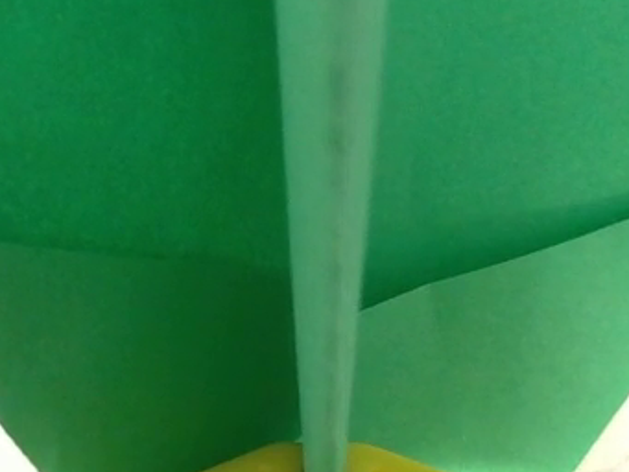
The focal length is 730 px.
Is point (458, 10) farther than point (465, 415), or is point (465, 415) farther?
point (465, 415)

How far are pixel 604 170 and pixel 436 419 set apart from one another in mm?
41

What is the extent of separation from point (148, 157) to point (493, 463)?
0.221 ft

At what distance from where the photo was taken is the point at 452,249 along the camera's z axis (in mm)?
92

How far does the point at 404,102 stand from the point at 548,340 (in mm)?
41

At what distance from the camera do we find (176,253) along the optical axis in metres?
0.091

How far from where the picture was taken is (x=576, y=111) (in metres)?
0.088

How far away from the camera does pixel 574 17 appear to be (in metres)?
0.083

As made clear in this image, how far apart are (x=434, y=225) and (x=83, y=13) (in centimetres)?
4.8

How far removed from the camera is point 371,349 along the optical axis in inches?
3.80

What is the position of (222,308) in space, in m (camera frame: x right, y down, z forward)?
(-0.012, 0.009, 0.094)

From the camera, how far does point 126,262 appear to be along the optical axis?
0.090 m

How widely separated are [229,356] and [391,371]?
22 mm

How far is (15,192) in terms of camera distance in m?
0.086

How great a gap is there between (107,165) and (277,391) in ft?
0.126

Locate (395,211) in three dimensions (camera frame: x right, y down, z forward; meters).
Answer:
(0.010, -0.003, 0.089)

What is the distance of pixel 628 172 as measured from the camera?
93mm

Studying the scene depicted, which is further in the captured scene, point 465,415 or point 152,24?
point 465,415

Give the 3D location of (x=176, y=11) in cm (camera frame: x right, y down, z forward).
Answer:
(-1.6, -2.5, 8.1)

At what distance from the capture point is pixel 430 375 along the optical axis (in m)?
0.100
